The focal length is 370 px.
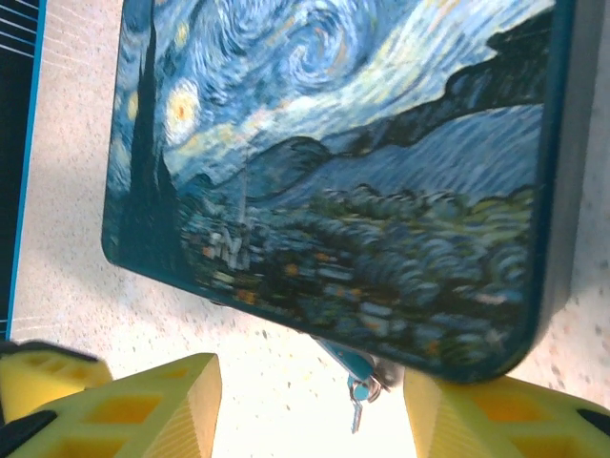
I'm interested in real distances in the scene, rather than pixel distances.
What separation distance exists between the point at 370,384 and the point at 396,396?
0.013 m

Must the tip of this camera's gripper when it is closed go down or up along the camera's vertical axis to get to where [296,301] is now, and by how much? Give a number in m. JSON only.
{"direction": "up", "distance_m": 0.018}

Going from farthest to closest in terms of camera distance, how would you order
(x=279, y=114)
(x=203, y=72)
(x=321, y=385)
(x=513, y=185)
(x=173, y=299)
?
1. (x=173, y=299)
2. (x=321, y=385)
3. (x=203, y=72)
4. (x=279, y=114)
5. (x=513, y=185)

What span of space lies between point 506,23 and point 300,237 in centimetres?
5.9

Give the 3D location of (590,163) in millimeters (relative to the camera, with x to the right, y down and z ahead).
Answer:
(88, -22, 115)

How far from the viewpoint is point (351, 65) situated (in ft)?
0.277

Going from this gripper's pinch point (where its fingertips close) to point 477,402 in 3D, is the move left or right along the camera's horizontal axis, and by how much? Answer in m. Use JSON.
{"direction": "right", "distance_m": 0.030}

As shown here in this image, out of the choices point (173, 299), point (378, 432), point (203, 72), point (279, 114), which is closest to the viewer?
point (279, 114)

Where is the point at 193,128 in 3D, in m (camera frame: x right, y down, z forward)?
(-0.038, -0.035, 0.125)

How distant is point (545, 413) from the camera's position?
0.205 ft

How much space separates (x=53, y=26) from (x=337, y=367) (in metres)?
0.587

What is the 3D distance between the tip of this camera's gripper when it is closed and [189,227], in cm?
6.2

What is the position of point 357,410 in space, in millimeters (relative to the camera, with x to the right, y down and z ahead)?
(23, 78, 163)

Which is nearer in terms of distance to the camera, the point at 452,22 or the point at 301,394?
the point at 452,22

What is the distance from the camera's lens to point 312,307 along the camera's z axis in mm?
88

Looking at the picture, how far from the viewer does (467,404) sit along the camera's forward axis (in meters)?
0.066

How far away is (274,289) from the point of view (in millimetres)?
97

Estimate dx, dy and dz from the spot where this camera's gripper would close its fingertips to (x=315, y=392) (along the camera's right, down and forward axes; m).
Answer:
(0.003, 0.043, 0.087)

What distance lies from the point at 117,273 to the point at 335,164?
302 millimetres

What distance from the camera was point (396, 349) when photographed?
75mm

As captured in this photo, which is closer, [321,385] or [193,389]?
[193,389]

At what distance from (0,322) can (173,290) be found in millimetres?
542

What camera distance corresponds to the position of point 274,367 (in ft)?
0.650

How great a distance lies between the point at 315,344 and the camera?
18.1 centimetres

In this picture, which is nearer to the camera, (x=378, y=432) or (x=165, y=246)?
(x=165, y=246)

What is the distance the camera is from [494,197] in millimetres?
65

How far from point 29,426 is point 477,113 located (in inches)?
3.67
